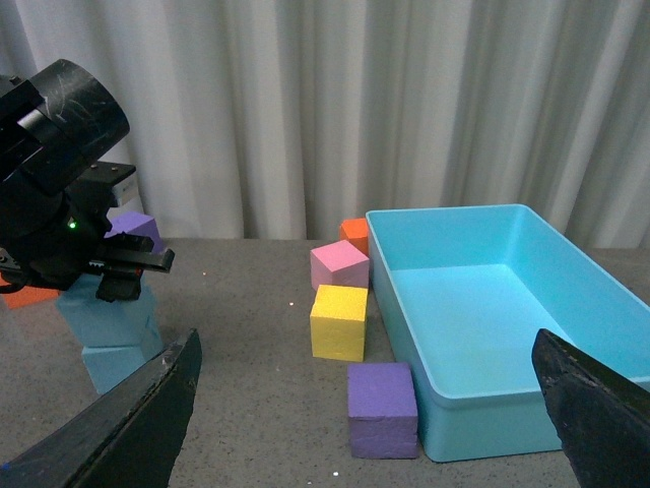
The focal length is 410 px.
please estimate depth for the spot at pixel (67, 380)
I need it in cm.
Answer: about 44.9 centimeters
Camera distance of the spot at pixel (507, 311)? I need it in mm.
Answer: about 543 millimeters
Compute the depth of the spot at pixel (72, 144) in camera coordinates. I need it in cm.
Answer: about 25.4 centimeters
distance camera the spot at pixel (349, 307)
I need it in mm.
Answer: about 458 millimeters
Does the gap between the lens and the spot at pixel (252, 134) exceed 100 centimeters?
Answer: nope
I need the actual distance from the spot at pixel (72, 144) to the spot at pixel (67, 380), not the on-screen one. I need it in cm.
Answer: about 31.7 centimeters
